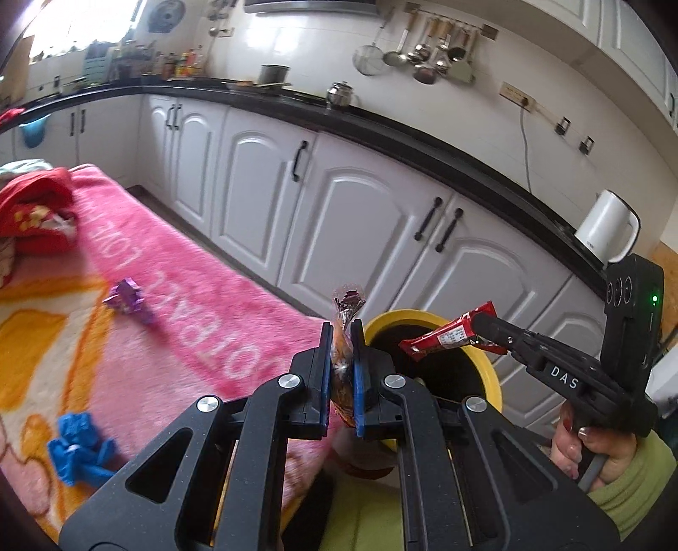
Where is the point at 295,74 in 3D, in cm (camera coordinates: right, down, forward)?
(-23.7, -106.8, 112.4)

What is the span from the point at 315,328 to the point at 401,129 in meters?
1.061

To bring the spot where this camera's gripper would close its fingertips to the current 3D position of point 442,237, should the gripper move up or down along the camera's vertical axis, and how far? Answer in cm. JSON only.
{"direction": "up", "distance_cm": 11.7}

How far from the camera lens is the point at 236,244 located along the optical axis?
40.02 inches

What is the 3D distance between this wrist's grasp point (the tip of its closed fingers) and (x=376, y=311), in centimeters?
72.1

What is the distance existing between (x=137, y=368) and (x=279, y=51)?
5.358 ft

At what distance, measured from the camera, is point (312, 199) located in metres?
0.763

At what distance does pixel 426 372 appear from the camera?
0.495 m

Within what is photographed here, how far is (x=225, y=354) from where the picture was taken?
0.773 feet

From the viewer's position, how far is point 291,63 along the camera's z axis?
1.098 metres

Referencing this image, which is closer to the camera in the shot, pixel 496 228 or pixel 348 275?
pixel 496 228

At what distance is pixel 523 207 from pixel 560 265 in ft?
0.608

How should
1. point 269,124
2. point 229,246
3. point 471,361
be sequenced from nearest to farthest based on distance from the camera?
1. point 471,361
2. point 269,124
3. point 229,246

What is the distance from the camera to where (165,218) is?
1.214 meters

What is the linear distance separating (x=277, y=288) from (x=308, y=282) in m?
0.179

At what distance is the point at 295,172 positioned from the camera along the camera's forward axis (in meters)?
0.744

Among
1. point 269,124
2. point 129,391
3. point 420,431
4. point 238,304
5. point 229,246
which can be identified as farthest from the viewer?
point 229,246

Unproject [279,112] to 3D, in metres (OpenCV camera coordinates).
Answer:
(-0.178, -0.472, 0.667)

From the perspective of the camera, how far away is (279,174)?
2.548 feet

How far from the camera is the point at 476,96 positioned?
82.5 cm

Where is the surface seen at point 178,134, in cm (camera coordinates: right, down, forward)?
(-73.7, -62.6, 91.8)

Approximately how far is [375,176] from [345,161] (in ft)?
0.304

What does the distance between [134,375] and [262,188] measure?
0.759 meters

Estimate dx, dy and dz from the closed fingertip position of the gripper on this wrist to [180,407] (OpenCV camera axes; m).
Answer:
(-0.138, 0.086, 0.044)

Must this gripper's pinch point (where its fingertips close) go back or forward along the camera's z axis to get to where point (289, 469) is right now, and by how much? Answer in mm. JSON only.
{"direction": "forward", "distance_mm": 37}

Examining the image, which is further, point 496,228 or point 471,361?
point 496,228

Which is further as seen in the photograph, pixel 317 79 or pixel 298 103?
pixel 317 79
